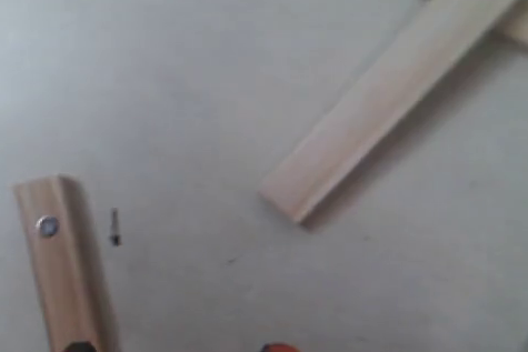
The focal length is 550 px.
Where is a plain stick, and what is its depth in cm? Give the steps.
Location: (385, 106)
Opposite edges: (366, 69), (409, 111)
Apparent size = √((409 − 366)² + (111 − 69)²) = 60 px
Physical size ≈ 1.9 cm
Depth = focal length × physical size / apparent size = 550 × 1.9 / 60 = 17.4 cm
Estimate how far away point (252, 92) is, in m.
0.183
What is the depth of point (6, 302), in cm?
20.1
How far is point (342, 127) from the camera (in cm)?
17.5
